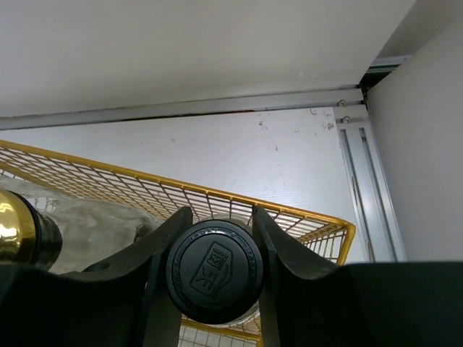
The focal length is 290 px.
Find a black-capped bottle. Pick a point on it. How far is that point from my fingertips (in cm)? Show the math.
Where the fingertips would meet: pixel (222, 212), depth ≈ 14.9 cm
Black-capped bottle: pixel (214, 270), depth ≈ 8.6 cm
Ahead = object depth - fingertip depth = 8.6 - 14.9 = -6.3 cm
Right of the fingertips ≈ 0.0 cm
Down from the fingertips ≈ 0.9 cm
Distance = sqrt(ahead^2 + right^2 + down^2) = sqrt((-6.3)^2 + 0.0^2 + 0.9^2) = 6.4 cm
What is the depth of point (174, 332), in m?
0.099
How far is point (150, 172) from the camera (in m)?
0.401
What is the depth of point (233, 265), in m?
0.087
